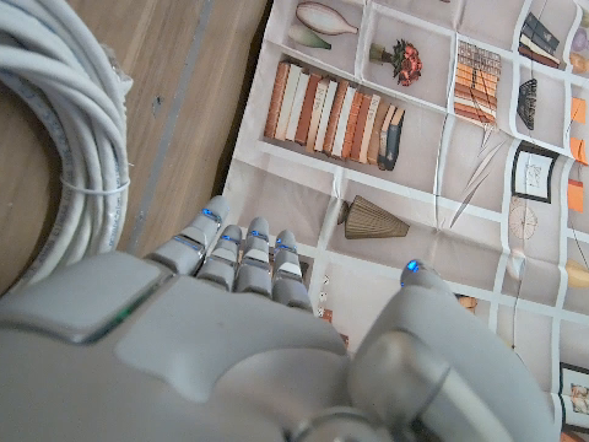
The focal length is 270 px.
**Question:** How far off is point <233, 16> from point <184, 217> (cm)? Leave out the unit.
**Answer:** 24.9

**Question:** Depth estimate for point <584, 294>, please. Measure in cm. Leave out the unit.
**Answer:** 52.7

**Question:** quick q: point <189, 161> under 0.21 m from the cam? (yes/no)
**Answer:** no

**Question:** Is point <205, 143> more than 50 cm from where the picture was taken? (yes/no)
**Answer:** no

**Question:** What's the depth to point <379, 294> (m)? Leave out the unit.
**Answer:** 0.487

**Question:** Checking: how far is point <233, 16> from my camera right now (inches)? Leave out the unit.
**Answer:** 14.3

